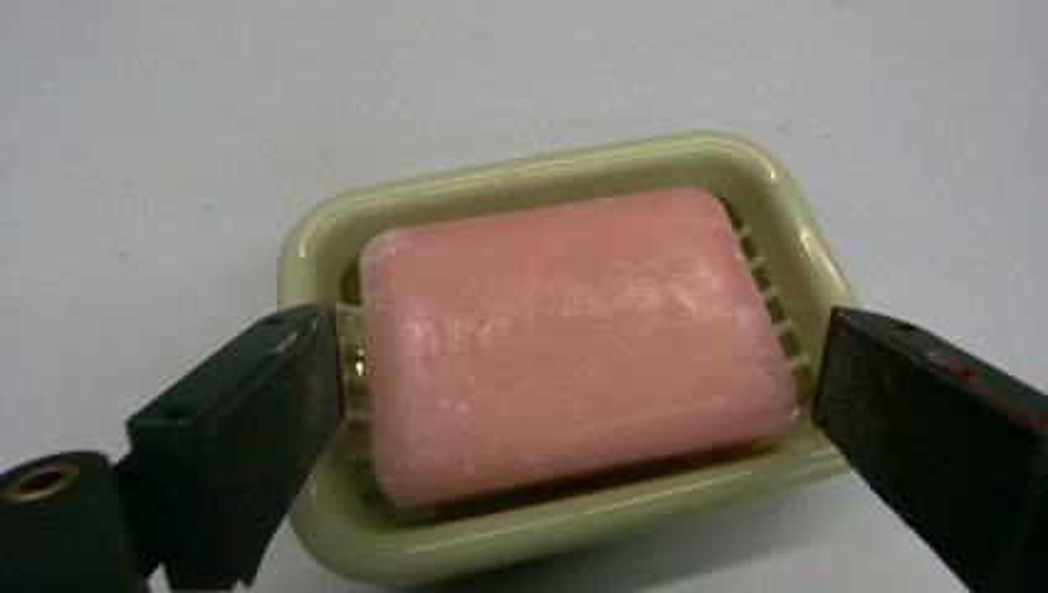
- Would the pink soap bar make it through a 3 inches-wide passage? Answer yes or no.
- Yes
- Estimate depth: the pale green soap dish. Answer in inches. Round it.
- 4 inches, roughly.
- Sanity check: how long is the pink soap bar really in inches? Round it.
- Estimated 3 inches.
- So how far away from us is the pink soap bar in this picture in inches? Round it.
- That's 4 inches.
